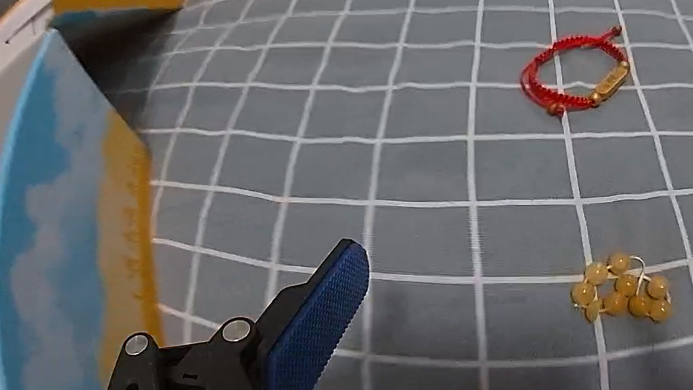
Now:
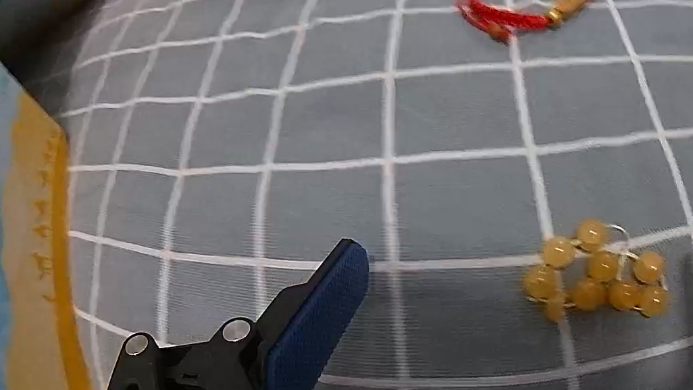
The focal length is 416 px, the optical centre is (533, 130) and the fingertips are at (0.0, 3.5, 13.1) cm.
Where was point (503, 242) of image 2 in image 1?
[557, 265]
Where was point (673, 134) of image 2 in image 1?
[680, 192]
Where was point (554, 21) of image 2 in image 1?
[596, 101]
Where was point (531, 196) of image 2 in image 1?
[578, 234]
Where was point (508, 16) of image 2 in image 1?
[560, 96]
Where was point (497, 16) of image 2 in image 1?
[552, 95]
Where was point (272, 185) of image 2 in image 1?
[376, 217]
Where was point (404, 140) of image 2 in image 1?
[483, 188]
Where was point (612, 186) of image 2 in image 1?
[635, 228]
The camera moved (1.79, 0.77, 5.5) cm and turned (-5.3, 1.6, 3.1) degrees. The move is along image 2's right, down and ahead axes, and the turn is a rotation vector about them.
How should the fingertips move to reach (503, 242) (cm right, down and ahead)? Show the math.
In image 1: (557, 265)
Lens distortion: small
Without the rotation = (557, 265) rotated by (5.3, -1.6, -3.1) degrees = (551, 222)
Disparity in x = 551 - 503 = 48 px
Pixels from centre = 551 - 533 = 18 px
Depth = (focal length * move right - pixels from centre * move ahead) / disparity = (416 * 1.79 - 18 * 5.5) / 48 = (744.64 - 99) / 48 = 645.64 / 48 = 13.5 cm
Right of the camera ~ -1.0 cm
Down from the camera ~ 3.8 cm
From the fingertips = (right, down, depth) - fingertips = (-1.0, 3.8, 13.5) - (0.0, 3.5, 13.1) = (-1.0, 0.3, 0.4) cm
Between the fingers? yes
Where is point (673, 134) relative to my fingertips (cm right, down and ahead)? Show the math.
In image 1: (680, 192)
Lens distortion: too large to triangulate
Depth ~ 15.2 cm
Right of the camera ~ 5.3 cm
Down from the camera ~ 0.2 cm
From the fingertips = (right, down, depth) - fingertips = (5.3, 0.2, 15.2) - (0.0, 3.5, 13.1) = (5.3, -3.3, 2.1) cm
Between the fingers? no
